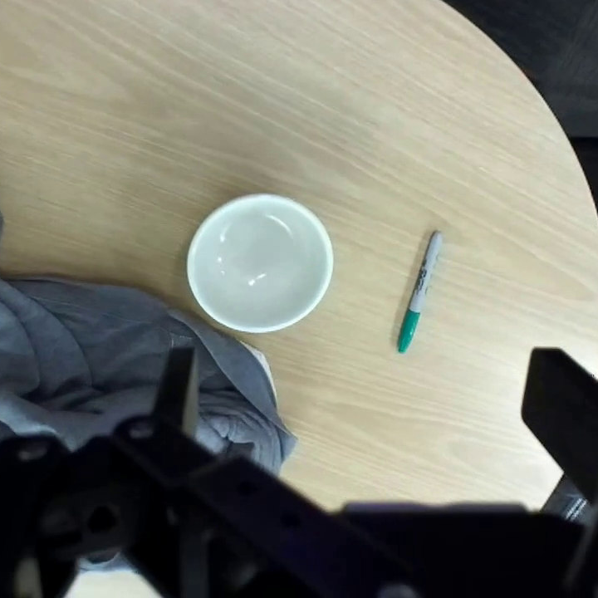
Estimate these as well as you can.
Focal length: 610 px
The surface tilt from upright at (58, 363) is 64 degrees.
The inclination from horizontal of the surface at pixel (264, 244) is 3 degrees.
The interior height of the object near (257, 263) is 5.1 cm.
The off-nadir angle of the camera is 25 degrees.
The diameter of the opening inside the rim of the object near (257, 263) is 11.6 cm.
